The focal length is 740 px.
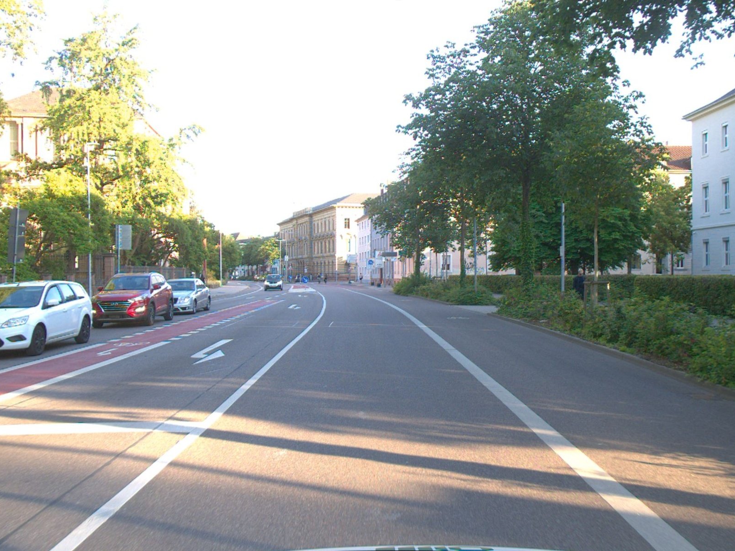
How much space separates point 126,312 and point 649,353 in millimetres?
15873

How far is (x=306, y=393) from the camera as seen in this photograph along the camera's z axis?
382 inches

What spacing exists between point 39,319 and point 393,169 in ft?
143

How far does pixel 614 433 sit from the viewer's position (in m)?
7.43

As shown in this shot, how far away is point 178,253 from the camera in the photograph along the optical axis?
238ft

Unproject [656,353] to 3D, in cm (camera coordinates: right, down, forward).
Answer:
(537, 138, 1360)

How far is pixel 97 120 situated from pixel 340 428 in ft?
161

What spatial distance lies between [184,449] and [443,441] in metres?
2.35

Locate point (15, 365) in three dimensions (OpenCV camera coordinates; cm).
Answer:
(-655, 160, 1411)

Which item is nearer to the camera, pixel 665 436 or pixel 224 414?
pixel 665 436

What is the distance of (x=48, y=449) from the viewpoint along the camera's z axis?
676 centimetres

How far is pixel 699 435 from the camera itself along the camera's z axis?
728cm

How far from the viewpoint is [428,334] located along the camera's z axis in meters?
18.9

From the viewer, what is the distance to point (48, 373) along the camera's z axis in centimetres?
1263

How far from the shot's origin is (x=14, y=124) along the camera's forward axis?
73.0 metres

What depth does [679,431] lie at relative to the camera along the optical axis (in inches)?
294

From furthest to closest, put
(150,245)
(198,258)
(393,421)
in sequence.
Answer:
(198,258) > (150,245) > (393,421)

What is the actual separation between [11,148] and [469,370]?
235 feet

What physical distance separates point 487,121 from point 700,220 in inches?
1501

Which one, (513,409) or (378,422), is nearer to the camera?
(378,422)

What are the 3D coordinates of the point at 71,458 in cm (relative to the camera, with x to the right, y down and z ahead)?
(-251, 148, 640)

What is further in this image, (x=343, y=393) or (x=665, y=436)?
(x=343, y=393)

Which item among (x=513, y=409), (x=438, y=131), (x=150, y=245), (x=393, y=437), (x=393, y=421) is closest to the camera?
(x=393, y=437)
